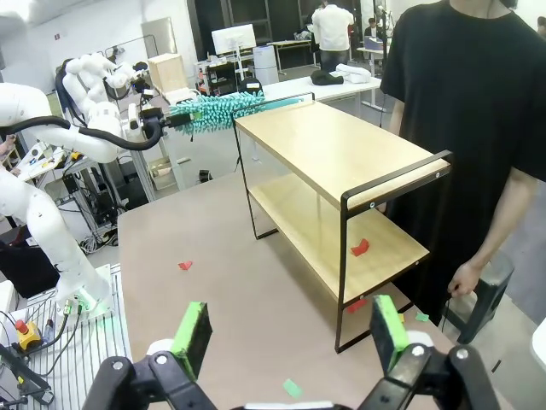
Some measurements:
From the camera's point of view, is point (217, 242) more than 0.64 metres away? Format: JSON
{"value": true}
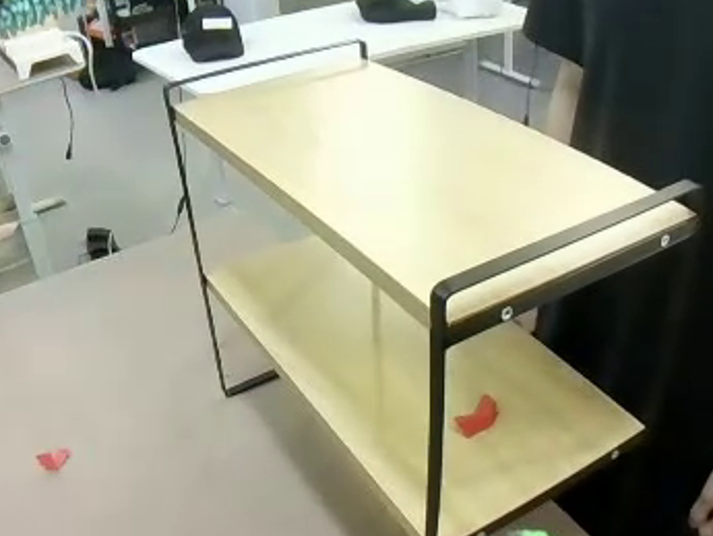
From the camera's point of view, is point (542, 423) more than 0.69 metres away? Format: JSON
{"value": false}
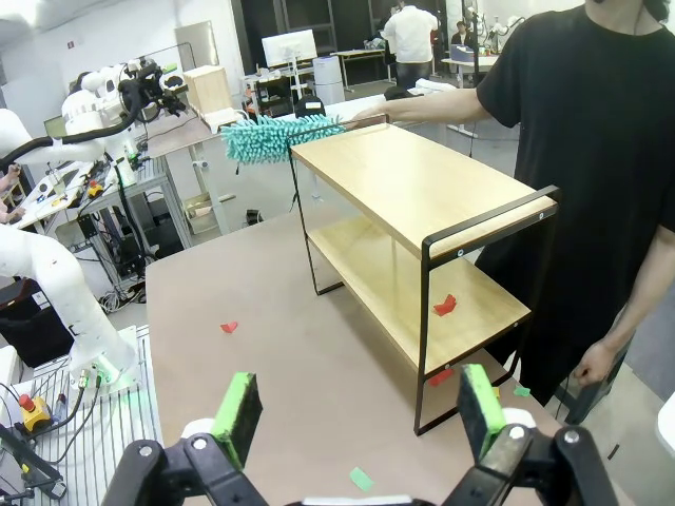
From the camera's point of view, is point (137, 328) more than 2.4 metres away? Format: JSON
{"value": false}
